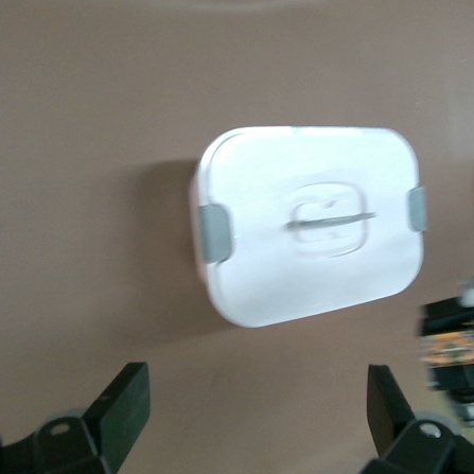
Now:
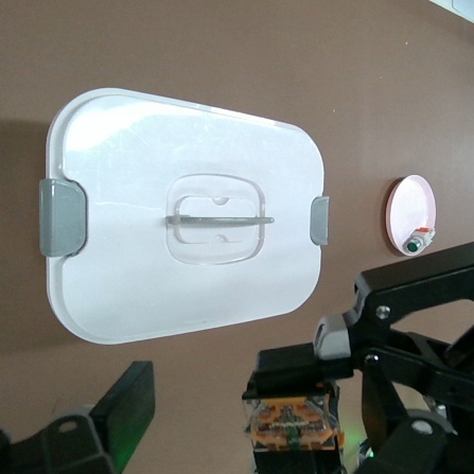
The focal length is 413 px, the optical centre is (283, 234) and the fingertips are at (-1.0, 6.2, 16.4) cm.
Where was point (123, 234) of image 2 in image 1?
[258, 240]
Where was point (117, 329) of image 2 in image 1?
[262, 314]
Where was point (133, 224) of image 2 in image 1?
[264, 231]
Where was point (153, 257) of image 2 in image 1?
[282, 255]
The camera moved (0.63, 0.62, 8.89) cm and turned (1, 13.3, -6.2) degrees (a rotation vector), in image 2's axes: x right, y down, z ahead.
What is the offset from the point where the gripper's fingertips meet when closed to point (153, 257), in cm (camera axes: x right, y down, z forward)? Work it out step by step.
In image 1: (282, 255)
Lens distortion: small
Corrected for the turn = (282, 255) rotated by (-1, -13.3, 6.2) degrees = (182, 257)
Shift in x = 182 - 153 = 29 px
Pixels from centre = 182 - 283 = -101 px
Depth = (focal length × move right - pixels from centre × move ahead) / shift = (413 × 0.63 - (-101) × 8.89) / 29 = (260.19 - (-897.89)) / 29 = 1158.08 / 29 = 39.9 cm
Right of the camera = (x - centre x) × depth / focal length = (153 - 283) × 39.9 / 413 = -12.6 cm
Down from the camera = (y - centre y) × depth / focal length = (257 - 234) × 39.9 / 413 = 2.2 cm
Offset = (right, down, depth) - fingertips = (-12.6, 2.2, 39.9) - (-1.0, 6.2, 16.4) = (-11.6, -4.0, 23.5) cm
Would closing now pinch that exact spot? no
